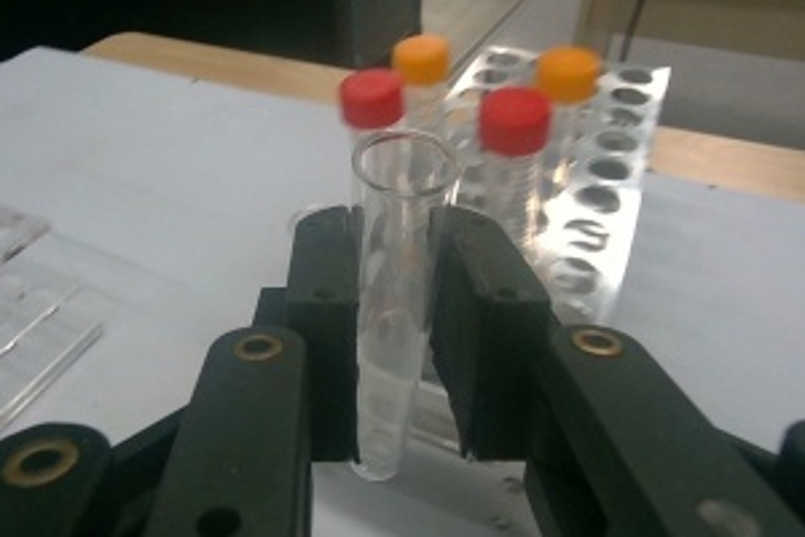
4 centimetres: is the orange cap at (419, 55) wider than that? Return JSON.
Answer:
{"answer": false}
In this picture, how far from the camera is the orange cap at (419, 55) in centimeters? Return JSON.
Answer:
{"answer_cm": 21.3}
